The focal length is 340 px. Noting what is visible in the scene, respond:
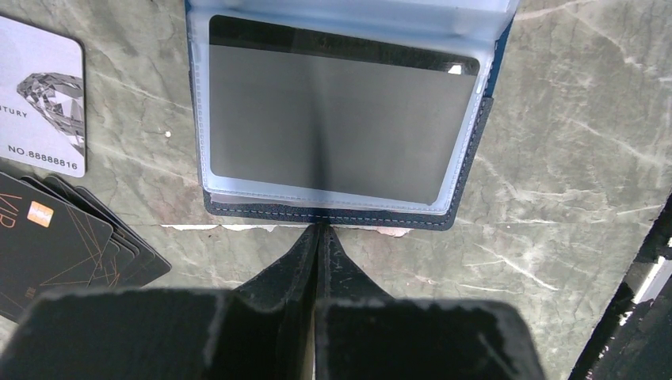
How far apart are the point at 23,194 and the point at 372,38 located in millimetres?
151

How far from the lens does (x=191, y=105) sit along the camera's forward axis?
0.12 metres

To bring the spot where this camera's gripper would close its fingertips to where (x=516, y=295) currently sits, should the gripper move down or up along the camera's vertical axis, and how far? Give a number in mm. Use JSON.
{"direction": "down", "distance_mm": 35}

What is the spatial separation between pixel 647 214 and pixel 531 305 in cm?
6.6

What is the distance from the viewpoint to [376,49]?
10.6cm

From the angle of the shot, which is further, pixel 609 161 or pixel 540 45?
pixel 609 161

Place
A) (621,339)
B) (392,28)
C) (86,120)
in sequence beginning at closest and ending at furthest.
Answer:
(392,28) < (86,120) < (621,339)

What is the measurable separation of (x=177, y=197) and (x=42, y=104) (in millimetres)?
57

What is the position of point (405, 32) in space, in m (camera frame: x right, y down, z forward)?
(0.022, -0.049, 0.104)

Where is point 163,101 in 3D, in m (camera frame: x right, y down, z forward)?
(-0.063, -0.033, 0.124)

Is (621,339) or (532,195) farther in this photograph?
(621,339)

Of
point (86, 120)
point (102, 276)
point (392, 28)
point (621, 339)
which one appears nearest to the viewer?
point (392, 28)

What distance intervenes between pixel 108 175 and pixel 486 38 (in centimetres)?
15.0

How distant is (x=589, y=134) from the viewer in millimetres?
130

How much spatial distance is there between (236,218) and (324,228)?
0.04 metres

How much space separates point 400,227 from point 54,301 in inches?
5.14

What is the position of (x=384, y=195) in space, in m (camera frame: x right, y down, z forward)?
(0.019, 0.001, 0.131)

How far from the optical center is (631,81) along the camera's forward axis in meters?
0.12

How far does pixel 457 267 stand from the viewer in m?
0.16

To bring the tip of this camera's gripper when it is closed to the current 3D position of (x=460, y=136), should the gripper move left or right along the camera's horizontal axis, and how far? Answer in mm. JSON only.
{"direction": "right", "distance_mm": 50}

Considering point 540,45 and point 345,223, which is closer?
point 540,45

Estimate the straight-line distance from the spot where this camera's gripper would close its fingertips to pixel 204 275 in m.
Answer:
0.06

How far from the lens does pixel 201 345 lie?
0.03m

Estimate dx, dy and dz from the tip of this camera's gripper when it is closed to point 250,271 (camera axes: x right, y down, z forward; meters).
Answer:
(-0.035, 0.021, 0.015)

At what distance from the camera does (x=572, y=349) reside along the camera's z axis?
19.4 cm

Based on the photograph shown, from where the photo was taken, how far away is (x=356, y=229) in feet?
0.50

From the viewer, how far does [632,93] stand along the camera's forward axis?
0.12 meters
